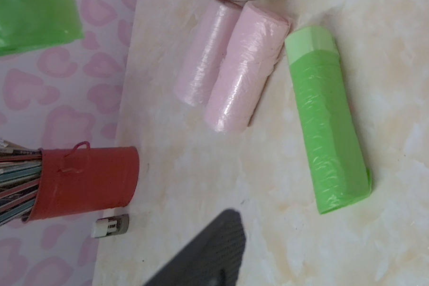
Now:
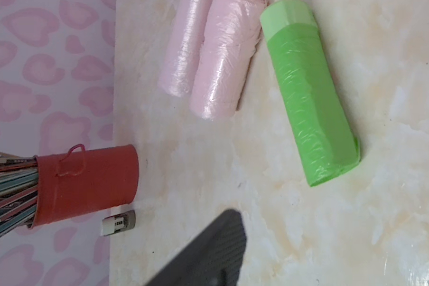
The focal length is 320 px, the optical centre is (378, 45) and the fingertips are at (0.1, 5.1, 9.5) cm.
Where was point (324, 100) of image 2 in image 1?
[341, 129]
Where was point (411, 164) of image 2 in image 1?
[422, 202]
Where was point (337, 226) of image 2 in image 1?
[341, 257]
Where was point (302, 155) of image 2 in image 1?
[315, 181]
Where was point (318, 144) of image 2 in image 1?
[332, 172]
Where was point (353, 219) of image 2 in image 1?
[358, 251]
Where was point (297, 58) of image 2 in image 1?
[318, 84]
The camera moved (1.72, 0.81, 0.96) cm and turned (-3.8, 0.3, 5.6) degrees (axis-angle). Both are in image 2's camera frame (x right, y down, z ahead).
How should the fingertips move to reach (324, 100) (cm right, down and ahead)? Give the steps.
In image 1: (341, 129)
Lens distortion: small
Without the rotation = (341, 129) rotated by (3.8, -0.3, -5.6) degrees = (347, 110)
Shift in x = 347 - 324 = 23 px
Pixels from centre = 347 - 378 = -31 px
Depth = (focal length * move right - pixels from centre * move ahead) / shift = (320 * 1.72 - (-31) * 0.96) / 23 = (550.4 - (-29.76)) / 23 = 580.16 / 23 = 25.2 cm
Right of the camera: about -4.3 cm
Down from the camera: about 4.1 cm
From the fingertips = (right, down, depth) - fingertips = (-4.3, 4.1, 25.2) - (0.1, 5.1, 9.5) = (-4.4, -1.0, 15.7) cm
If I closed now, would that point be between the fingertips? no
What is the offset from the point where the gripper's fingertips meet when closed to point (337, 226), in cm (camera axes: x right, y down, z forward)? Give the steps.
In image 1: (341, 257)
Lens distortion: small, but non-square pixels can throw off triangulation
Depth by eye: about 27.3 cm
Right of the camera: about -3.5 cm
Down from the camera: about 14.4 cm
From the fingertips = (right, down, depth) - fingertips = (-3.5, 14.4, 27.3) - (0.1, 5.1, 9.5) = (-3.6, 9.3, 17.8) cm
If I closed now, would that point be between the fingertips? no
